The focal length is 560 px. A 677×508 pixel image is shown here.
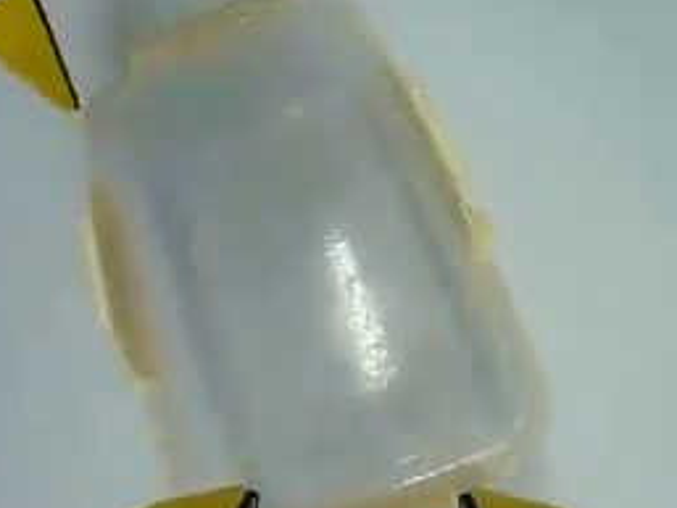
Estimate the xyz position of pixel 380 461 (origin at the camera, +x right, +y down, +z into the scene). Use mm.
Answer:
(16, 80, 202)

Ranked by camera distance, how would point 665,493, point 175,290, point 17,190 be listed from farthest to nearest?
point 17,190
point 175,290
point 665,493

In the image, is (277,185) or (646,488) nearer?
(646,488)

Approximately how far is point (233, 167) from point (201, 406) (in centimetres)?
10.6

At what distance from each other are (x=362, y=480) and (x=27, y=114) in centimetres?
26.0

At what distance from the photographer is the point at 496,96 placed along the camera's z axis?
0.777 ft

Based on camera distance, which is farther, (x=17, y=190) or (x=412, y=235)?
(x=17, y=190)

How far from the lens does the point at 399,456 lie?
202 millimetres

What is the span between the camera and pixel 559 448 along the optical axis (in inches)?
7.63

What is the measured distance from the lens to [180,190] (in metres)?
0.246

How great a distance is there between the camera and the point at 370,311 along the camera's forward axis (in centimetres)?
21.9

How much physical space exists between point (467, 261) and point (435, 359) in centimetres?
4.1

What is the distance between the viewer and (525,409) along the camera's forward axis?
20.0cm

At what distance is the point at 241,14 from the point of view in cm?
27.0

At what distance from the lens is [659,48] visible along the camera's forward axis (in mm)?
232

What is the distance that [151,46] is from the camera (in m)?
0.273

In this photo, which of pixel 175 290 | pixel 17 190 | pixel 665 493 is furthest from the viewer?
pixel 17 190

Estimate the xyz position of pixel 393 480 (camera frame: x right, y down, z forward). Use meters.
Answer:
(0.021, 0.087, 0.200)

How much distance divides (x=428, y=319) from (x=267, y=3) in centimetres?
18.2

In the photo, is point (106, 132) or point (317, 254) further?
point (106, 132)

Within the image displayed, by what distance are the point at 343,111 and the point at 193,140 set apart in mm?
72

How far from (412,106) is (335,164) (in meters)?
0.044

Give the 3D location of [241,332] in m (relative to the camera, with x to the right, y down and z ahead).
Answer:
(-0.040, 0.033, 0.224)
